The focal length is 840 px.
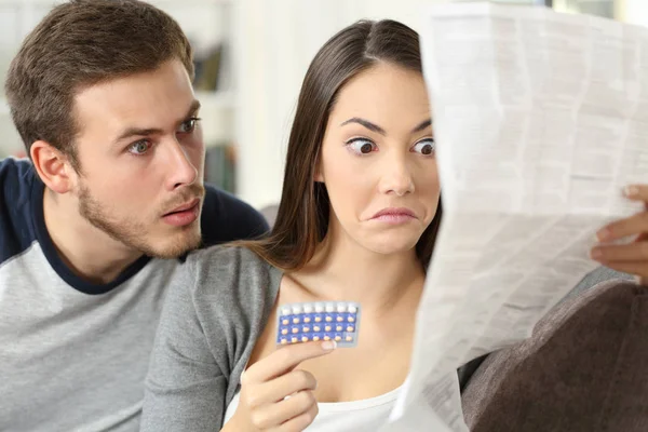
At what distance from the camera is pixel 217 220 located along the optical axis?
1753 mm

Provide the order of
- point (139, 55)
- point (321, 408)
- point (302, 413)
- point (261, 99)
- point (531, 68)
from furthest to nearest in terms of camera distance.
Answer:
point (261, 99) → point (139, 55) → point (321, 408) → point (302, 413) → point (531, 68)

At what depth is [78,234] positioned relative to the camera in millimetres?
1649

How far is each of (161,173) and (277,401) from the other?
0.61 metres

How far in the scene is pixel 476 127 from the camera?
0.82 m

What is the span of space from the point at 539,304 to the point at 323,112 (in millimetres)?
436

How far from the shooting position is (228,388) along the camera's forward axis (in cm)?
132

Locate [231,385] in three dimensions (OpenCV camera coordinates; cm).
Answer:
(-14, 27, 132)

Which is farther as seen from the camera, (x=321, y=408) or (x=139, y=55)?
(x=139, y=55)

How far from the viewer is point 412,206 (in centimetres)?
117

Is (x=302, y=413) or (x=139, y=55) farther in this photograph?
(x=139, y=55)

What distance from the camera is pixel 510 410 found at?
1.19m

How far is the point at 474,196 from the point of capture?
0.82 meters

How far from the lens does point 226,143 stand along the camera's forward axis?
14.5 feet

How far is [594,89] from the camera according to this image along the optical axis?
89 cm

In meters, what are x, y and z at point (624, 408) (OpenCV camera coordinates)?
(0.39, 0.25, 1.10)

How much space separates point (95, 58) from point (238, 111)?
2.81 meters

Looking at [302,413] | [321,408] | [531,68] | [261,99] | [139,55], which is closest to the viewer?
[531,68]

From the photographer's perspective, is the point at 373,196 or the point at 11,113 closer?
the point at 373,196

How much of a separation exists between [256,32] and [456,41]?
3.46m

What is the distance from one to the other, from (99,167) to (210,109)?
9.44ft

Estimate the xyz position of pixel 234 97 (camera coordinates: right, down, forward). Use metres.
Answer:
(-0.46, -0.61, 4.31)
